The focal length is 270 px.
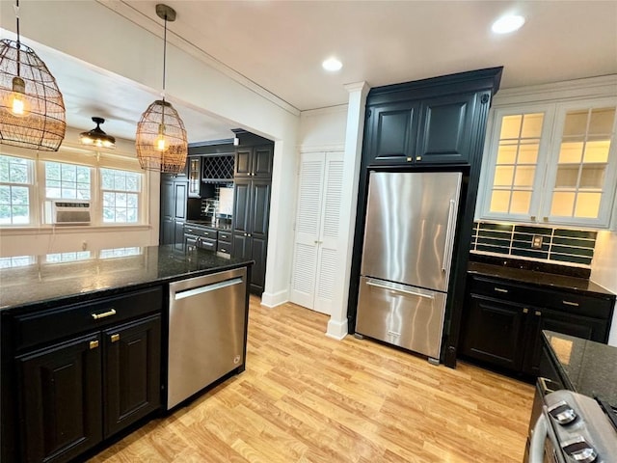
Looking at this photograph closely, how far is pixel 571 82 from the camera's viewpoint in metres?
2.27

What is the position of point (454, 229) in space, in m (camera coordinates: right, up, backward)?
(1.25, 0.02, -2.34)

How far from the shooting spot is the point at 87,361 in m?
1.30

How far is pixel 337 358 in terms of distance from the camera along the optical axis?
8.22 ft

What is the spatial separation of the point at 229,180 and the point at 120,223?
2641 mm

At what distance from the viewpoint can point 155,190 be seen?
5828mm

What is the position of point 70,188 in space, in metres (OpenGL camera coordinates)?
(-4.13, 0.74, -4.75)

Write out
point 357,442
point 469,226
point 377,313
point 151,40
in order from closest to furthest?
point 357,442, point 151,40, point 469,226, point 377,313

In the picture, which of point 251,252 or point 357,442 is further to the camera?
point 251,252

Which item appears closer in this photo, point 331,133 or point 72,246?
point 331,133

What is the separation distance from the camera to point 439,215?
2410 mm

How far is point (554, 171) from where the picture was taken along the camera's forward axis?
235cm

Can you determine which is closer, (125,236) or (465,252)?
(465,252)

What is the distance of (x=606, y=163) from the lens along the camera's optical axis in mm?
2193

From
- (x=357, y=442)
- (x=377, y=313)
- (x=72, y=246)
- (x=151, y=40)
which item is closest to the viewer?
(x=357, y=442)

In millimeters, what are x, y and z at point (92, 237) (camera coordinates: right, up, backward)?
(-3999, -116, -5051)

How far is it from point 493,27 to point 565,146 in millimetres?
1321

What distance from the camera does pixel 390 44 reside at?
6.53 ft

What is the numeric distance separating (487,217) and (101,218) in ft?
20.2

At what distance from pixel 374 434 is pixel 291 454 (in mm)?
529

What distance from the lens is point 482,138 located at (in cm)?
224

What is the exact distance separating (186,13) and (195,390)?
8.16 feet

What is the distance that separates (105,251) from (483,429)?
291 centimetres
